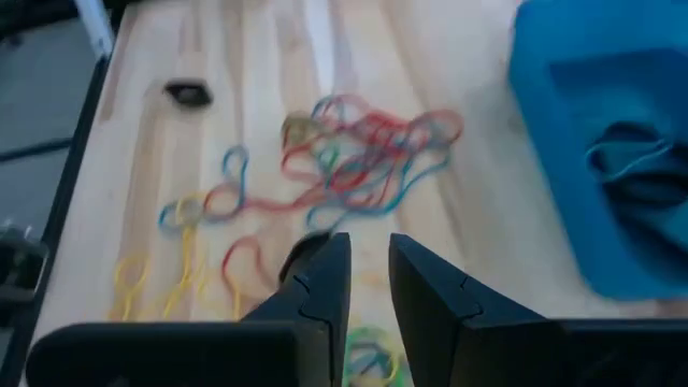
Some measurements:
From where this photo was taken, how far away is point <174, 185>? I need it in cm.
35
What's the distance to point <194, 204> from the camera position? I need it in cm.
33
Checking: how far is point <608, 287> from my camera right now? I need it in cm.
22
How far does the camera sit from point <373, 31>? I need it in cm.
41
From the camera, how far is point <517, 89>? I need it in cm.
33
